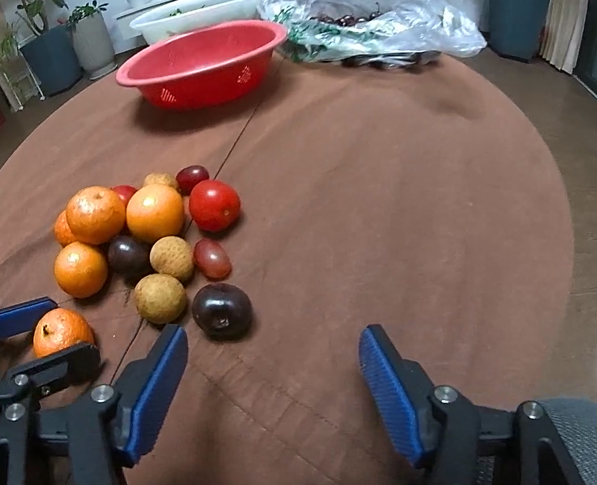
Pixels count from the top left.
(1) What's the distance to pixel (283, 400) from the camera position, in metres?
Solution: Relative to the camera, pixel (283, 400) sits at a depth of 0.136 m.
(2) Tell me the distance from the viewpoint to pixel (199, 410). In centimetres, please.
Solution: Along the camera's viewing axis, pixel (199, 410) is 13.3 cm out.
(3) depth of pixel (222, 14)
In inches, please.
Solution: Seen from the camera, pixel (222, 14) lies at a depth of 13.9 in.
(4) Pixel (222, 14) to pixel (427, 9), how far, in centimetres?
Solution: From pixel (222, 14) to pixel (427, 9) it is 26.5 cm.
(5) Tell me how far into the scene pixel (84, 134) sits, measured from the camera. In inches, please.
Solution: From the lens, pixel (84, 134) is about 12.6 in away.
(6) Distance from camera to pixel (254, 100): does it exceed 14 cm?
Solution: yep
